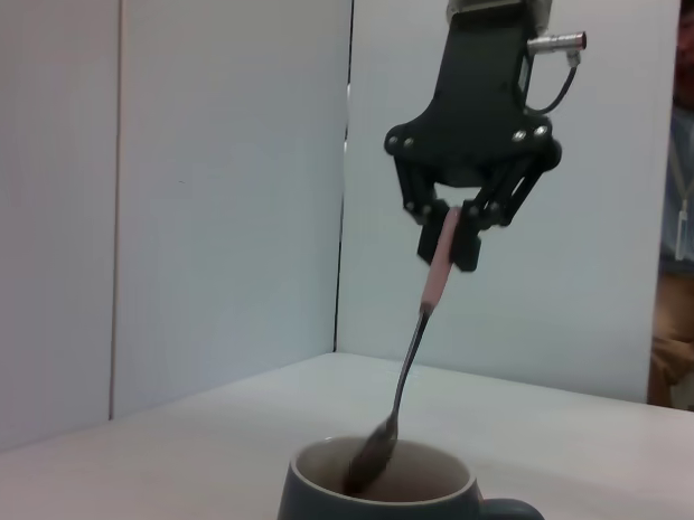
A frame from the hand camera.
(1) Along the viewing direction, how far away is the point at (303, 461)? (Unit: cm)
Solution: Roughly 30.1 cm.
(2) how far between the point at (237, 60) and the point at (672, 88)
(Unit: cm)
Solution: It's about 48.0 cm.
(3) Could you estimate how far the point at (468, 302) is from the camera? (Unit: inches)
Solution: 34.9 in or so.
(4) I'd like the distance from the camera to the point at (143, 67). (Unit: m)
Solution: The point at (143, 67) sits about 0.612 m away.
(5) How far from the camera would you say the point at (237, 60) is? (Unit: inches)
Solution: Its depth is about 28.7 in.
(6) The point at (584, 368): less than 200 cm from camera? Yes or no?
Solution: Yes.
